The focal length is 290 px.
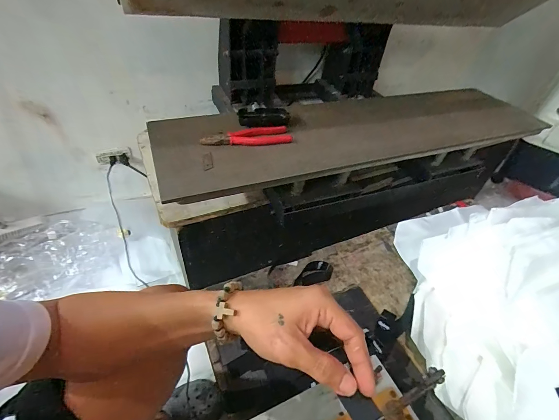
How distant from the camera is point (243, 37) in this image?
2.373ft

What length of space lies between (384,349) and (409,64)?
1.28 metres

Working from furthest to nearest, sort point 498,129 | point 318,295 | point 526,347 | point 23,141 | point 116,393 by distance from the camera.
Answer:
point 23,141
point 498,129
point 526,347
point 116,393
point 318,295

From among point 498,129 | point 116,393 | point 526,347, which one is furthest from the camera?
point 498,129

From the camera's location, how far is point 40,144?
94.3 centimetres

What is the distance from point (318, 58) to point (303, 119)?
1.624 feet

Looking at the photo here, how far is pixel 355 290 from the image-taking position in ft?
1.87

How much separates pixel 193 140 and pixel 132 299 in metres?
0.35

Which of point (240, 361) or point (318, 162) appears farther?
point (318, 162)

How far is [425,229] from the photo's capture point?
27.40 inches

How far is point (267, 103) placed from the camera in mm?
961

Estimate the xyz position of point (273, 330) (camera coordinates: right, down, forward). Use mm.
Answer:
(-5, 101, 245)

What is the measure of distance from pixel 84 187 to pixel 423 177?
1.14 m

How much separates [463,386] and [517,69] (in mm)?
1924

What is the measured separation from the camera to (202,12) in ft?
1.73

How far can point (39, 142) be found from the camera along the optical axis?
940 mm

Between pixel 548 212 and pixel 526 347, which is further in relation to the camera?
pixel 548 212

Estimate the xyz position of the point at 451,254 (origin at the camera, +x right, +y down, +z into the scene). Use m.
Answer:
(0.315, 0.082, 0.532)

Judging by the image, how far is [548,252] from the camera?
1.477 ft

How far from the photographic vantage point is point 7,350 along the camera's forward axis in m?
0.26

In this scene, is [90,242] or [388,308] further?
[90,242]

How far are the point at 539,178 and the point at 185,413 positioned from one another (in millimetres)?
1481

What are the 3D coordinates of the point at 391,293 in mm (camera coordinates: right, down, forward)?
(221, 164, 572)
